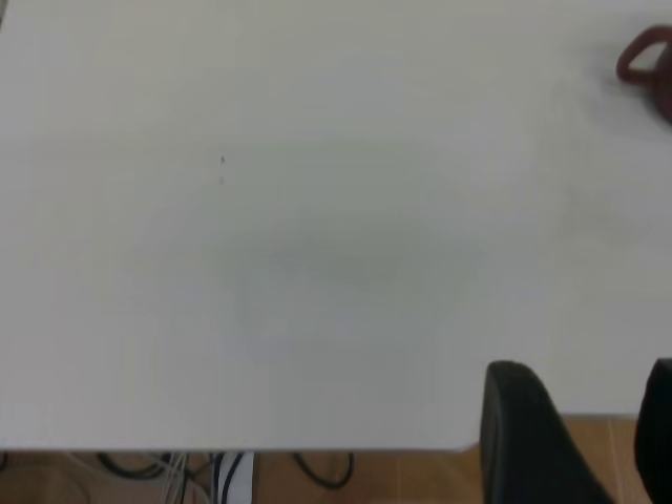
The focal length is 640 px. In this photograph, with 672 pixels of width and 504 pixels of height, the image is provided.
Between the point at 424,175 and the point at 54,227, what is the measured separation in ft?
0.963

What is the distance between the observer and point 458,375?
1.496 ft

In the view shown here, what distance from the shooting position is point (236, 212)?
50.7 cm

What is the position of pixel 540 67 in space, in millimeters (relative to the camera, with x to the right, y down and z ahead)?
(171, -167, 561)

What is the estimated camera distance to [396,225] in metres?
0.502

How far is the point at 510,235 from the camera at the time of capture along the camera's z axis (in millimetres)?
498

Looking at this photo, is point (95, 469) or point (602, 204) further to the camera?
point (95, 469)

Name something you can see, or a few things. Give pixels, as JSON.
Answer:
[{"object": "wooden floor", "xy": [599, 462]}]

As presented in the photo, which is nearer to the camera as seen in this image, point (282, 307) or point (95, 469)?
point (282, 307)

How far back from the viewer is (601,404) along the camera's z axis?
448 mm

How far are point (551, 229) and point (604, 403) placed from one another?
0.135 metres

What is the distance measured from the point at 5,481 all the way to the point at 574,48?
3.709 feet

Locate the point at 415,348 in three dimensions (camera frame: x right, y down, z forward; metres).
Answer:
(0.052, 0.064, 0.463)

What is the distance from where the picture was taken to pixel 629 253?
0.492 meters

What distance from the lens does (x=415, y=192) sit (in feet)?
1.684

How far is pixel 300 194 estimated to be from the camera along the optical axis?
0.513m

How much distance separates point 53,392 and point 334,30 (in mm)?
376

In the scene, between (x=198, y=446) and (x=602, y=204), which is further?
(x=602, y=204)
